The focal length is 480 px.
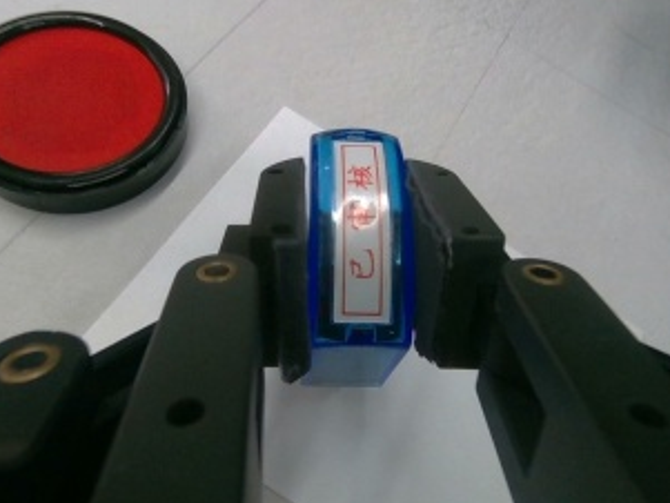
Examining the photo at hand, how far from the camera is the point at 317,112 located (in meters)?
0.176

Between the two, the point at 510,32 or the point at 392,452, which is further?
the point at 510,32

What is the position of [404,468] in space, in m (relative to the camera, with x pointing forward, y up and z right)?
(0.133, -0.060, 0.019)

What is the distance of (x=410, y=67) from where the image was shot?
7.69 inches

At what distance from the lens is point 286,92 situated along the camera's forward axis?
17.6cm

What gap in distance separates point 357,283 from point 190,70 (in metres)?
0.121

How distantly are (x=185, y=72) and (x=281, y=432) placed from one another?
4.96 inches

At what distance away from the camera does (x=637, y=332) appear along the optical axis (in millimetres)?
169

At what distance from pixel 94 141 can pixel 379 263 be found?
0.325ft

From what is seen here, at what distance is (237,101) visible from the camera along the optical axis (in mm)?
170

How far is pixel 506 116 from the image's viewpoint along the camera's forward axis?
0.196 metres

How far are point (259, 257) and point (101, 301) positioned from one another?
0.074 metres

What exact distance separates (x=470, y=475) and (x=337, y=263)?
0.086 m

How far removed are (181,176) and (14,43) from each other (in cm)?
6.6

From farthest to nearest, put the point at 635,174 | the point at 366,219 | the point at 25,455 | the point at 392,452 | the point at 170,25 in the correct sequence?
the point at 635,174 → the point at 170,25 → the point at 392,452 → the point at 366,219 → the point at 25,455

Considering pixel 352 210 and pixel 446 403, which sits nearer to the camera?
pixel 352 210

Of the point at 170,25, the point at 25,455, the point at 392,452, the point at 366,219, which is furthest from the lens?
the point at 170,25

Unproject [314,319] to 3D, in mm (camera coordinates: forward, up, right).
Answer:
(92, -13, -4)

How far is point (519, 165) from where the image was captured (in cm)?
18.7

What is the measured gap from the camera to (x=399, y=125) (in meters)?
0.182

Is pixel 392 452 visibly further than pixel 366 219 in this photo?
Yes

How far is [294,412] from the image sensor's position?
133 millimetres

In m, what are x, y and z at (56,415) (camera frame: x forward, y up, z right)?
(0.052, -0.018, -0.031)
